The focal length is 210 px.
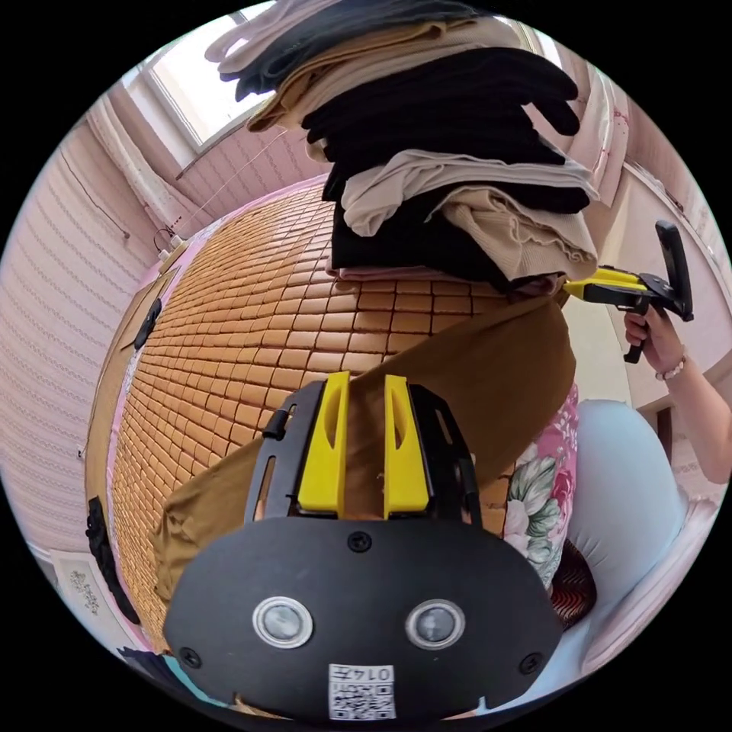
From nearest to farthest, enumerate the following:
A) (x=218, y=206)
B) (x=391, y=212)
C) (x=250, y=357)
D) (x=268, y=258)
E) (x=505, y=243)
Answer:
(x=505, y=243) → (x=391, y=212) → (x=250, y=357) → (x=268, y=258) → (x=218, y=206)

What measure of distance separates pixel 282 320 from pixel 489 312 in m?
0.246

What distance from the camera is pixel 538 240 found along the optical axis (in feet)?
0.431

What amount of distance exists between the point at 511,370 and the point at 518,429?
0.052 metres

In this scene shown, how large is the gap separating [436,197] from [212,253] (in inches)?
26.69

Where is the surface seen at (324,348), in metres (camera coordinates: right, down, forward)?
(-0.048, -0.028, 0.228)

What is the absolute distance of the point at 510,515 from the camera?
128mm

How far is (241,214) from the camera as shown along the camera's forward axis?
22.15 inches

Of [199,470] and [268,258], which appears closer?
[199,470]

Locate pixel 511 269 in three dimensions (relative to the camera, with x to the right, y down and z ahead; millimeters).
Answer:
(117, -86, 141)

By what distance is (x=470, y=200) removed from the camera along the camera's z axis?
129 millimetres

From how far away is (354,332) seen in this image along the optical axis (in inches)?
8.84

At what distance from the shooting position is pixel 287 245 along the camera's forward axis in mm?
347

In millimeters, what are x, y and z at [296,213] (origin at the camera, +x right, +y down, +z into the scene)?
(-170, -378, 405)

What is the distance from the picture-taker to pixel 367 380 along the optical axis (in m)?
0.194

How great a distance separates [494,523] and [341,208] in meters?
0.331

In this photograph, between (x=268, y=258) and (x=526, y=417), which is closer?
(x=526, y=417)

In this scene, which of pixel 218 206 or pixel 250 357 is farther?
pixel 218 206

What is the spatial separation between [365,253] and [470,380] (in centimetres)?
16.0

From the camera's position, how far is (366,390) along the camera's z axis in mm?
195

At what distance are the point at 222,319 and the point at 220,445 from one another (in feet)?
0.723

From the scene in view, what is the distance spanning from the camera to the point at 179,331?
36.7cm

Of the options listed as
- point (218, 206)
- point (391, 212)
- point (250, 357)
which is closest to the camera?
point (391, 212)
